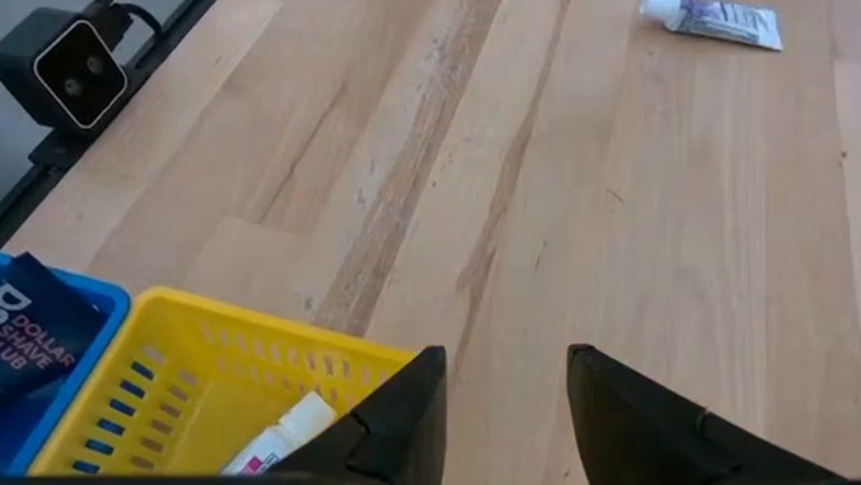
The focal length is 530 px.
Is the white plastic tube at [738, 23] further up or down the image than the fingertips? Up.
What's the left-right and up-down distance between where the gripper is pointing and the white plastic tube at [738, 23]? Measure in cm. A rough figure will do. Right by 19 cm, then up by 9 cm.
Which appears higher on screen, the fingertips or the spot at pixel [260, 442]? The fingertips.
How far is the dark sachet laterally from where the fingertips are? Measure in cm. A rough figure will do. Left by 17 cm.
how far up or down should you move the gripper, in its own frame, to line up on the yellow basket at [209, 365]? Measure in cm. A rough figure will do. Down by 6 cm.
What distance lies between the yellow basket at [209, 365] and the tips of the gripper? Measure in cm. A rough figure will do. 16 cm.
